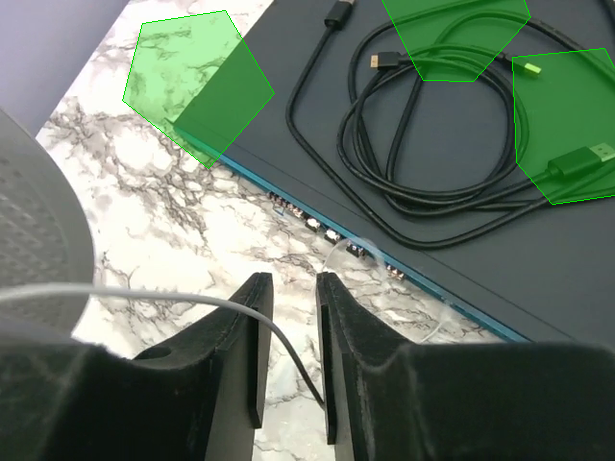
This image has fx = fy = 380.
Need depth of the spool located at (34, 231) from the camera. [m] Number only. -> 0.103
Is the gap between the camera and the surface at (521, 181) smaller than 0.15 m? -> no
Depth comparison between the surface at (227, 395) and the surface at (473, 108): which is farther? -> surface at (473, 108)
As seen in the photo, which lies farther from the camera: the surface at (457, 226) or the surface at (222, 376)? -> surface at (457, 226)
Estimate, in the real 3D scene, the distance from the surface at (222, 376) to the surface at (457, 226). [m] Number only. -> 0.256
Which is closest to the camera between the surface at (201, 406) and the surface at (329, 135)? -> surface at (201, 406)
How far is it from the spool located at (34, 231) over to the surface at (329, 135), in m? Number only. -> 0.281
